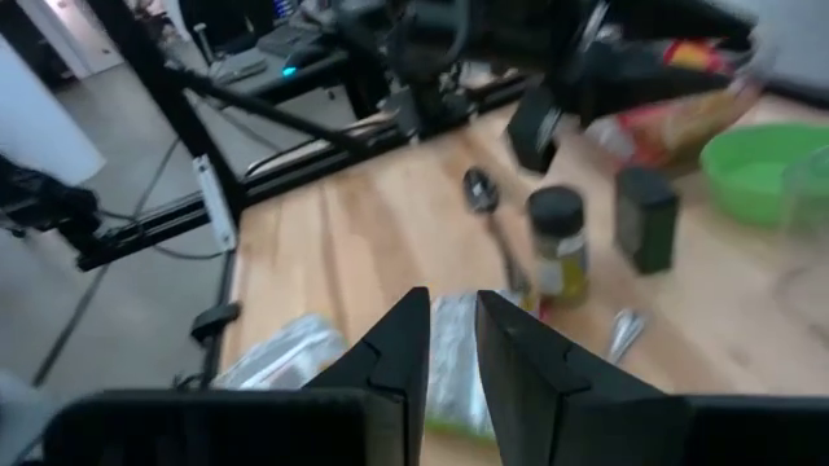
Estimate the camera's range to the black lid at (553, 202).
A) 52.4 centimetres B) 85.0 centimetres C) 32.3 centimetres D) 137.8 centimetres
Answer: C)
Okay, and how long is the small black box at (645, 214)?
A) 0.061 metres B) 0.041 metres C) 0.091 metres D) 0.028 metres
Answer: C)
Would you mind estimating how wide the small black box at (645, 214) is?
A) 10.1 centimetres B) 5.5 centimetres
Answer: B)
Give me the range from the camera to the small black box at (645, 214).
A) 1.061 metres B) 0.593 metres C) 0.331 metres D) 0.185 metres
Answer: C)
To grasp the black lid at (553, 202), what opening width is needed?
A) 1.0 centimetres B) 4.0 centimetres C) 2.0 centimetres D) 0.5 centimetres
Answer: B)
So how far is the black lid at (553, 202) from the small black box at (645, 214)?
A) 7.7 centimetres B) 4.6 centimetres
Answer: A)
